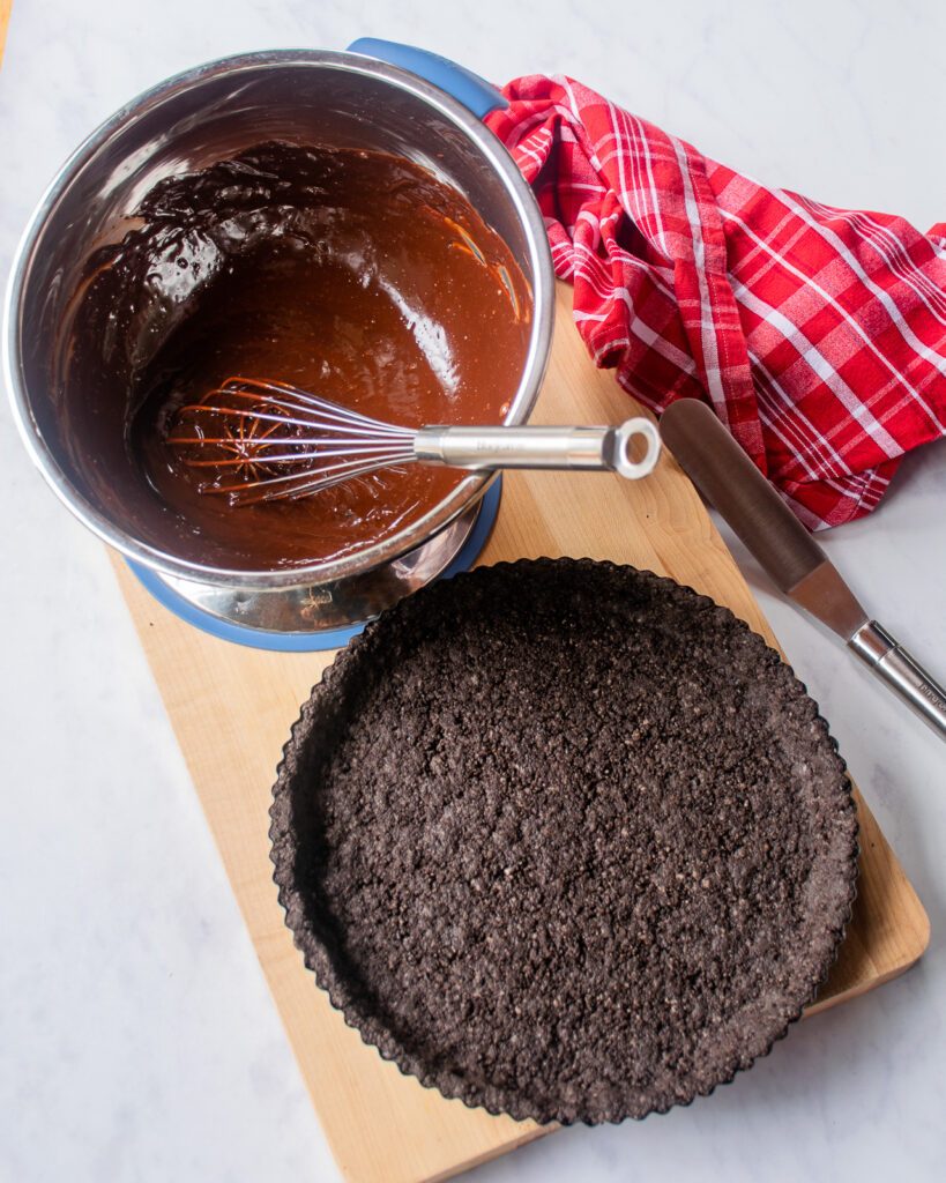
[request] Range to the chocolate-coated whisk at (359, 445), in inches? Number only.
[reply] 29.3
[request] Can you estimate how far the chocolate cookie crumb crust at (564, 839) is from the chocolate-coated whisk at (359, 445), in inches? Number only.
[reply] 7.7
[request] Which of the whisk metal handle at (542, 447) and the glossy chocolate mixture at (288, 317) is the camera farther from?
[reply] glossy chocolate mixture
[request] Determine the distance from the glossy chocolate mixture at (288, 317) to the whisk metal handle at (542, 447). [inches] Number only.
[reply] 8.0
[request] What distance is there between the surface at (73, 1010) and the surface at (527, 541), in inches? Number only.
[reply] 12.5
